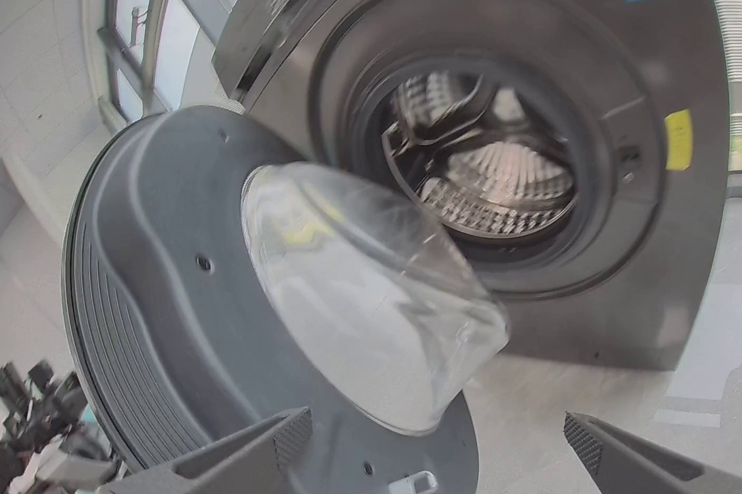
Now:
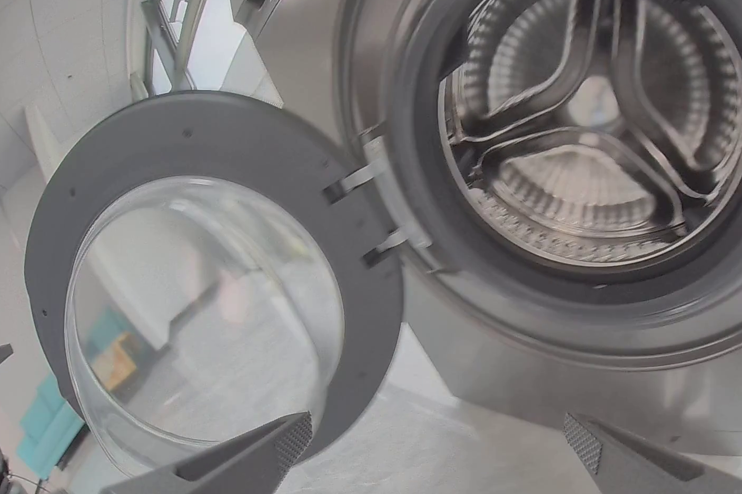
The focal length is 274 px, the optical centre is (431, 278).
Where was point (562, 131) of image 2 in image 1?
[490, 132]
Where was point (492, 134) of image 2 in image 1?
[438, 137]
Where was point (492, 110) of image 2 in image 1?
[435, 120]
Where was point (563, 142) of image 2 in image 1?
[493, 140]
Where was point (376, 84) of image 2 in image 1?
[343, 151]
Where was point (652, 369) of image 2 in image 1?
[552, 300]
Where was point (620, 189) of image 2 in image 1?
[544, 168]
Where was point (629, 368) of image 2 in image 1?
[536, 302]
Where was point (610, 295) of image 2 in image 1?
[511, 257]
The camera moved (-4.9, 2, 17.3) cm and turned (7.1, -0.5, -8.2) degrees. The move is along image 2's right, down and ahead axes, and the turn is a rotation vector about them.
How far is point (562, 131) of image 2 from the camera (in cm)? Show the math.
Same point in image 1: (490, 132)
Lens distortion: too large to triangulate
Depth by eye: about 40.3 cm
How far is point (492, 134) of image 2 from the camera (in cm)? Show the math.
Same point in image 1: (438, 137)
Lens distortion: too large to triangulate
Depth by eye: about 47.1 cm
